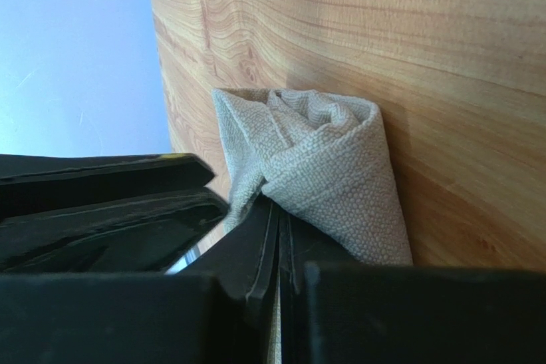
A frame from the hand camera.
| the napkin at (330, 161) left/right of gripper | right |
